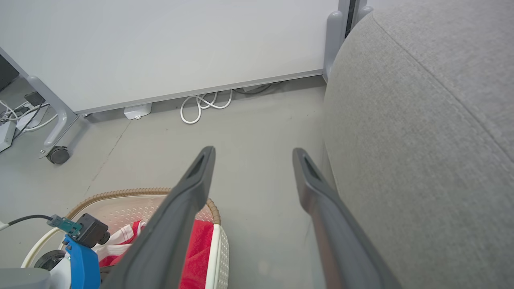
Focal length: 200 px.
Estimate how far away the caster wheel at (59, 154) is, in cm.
62.9
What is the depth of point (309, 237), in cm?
39.6
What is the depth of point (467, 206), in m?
0.10
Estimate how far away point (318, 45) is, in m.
0.57
